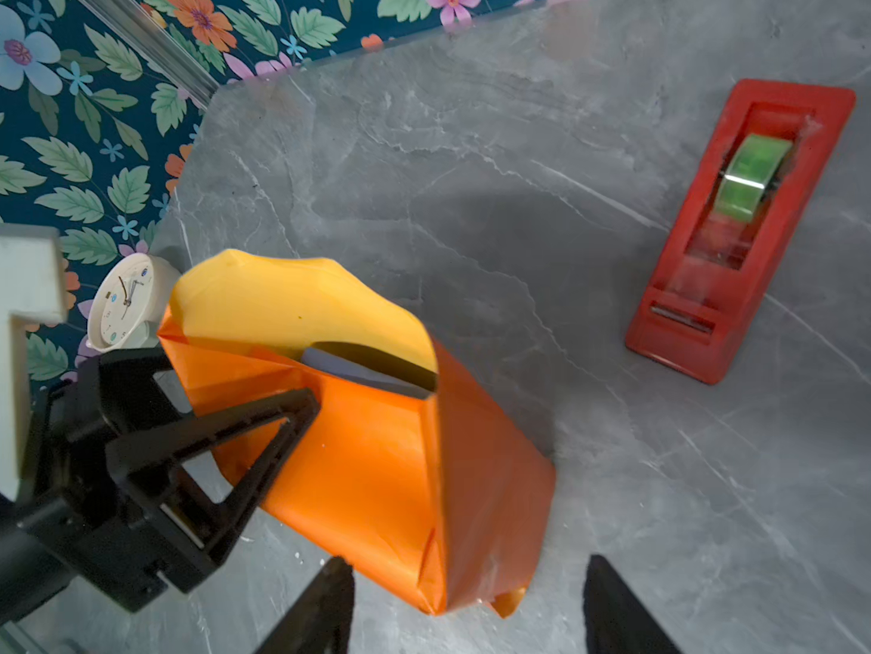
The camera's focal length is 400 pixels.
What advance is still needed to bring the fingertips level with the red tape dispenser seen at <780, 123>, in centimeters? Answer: 18.6
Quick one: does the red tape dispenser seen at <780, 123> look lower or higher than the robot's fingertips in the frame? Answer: higher
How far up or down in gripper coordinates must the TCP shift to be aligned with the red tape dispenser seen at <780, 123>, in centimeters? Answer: up by 9.3
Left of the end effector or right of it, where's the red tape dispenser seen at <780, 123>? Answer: right
